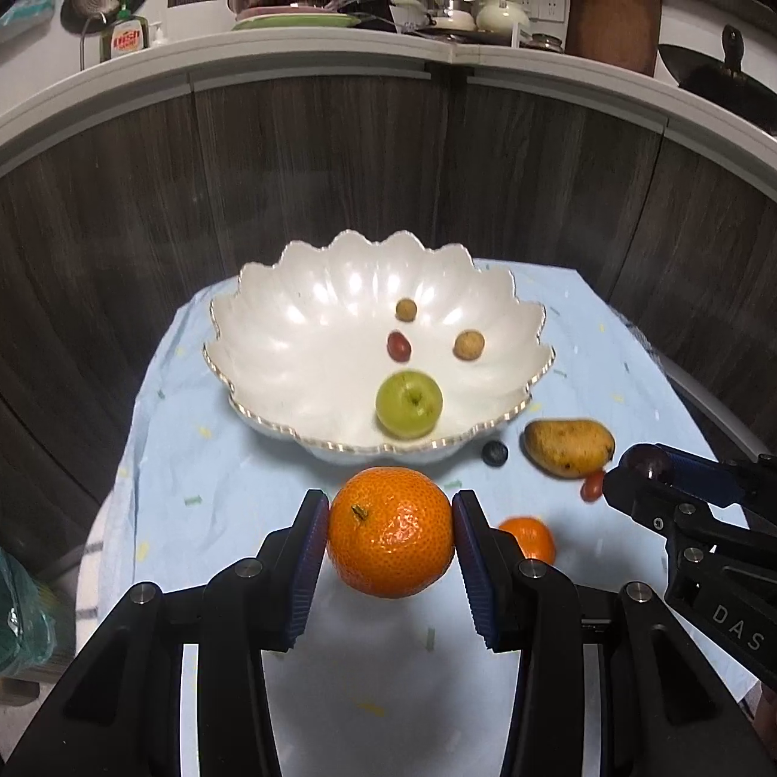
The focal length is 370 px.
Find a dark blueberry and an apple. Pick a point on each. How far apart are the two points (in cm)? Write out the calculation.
Dark blueberry: pixel (495, 454), depth: about 26.7 cm
Apple: pixel (409, 403), depth: about 24.9 cm
Difference in the image plane: about 7.7 cm
Depth difference = 26.7 - 24.9 = 1.8 cm
Straight-line distance = sqrt(difference in the image plane^2 + depth difference^2) = sqrt(7.7^2 + 1.8^2) = 7.9 cm
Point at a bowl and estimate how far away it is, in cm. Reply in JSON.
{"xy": [302, 363], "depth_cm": 32.4}
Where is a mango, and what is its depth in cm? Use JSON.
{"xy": [561, 446], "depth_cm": 24.8}
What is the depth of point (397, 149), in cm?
51.1
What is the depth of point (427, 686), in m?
0.166
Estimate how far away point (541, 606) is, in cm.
6.1
